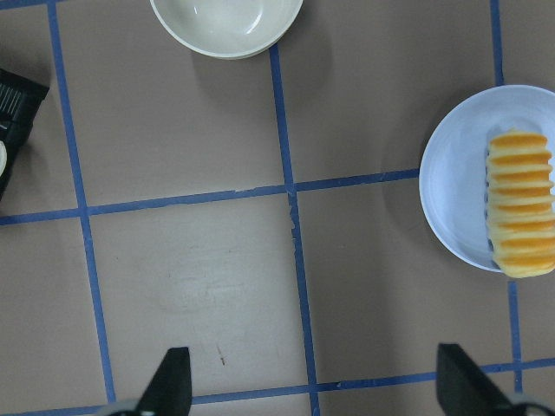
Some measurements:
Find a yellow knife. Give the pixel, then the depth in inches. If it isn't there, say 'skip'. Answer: skip
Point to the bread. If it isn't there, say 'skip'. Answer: (520, 212)
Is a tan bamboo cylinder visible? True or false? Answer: False.
